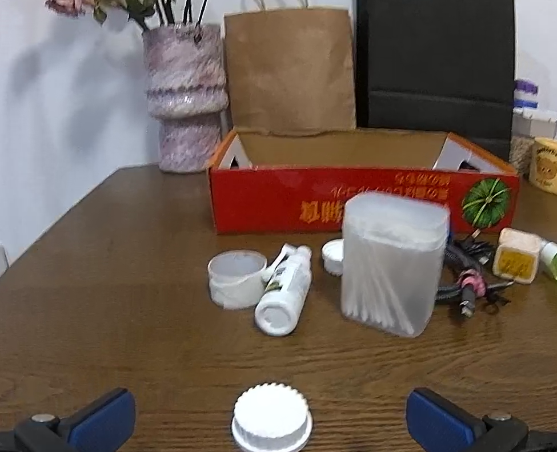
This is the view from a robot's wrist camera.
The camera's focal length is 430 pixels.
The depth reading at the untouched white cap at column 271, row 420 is 19.2 centimetres.
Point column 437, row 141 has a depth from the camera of 62.3 centimetres.
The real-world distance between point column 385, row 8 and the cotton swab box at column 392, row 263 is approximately 50.0 centimetres.
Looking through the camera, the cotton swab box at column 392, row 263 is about 25.8 centimetres away.
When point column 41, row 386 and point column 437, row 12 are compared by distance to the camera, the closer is point column 41, row 386.
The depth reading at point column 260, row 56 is 67.0 centimetres.
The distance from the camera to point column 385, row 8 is 58.8 centimetres.
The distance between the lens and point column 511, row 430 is 8.0 centimetres.
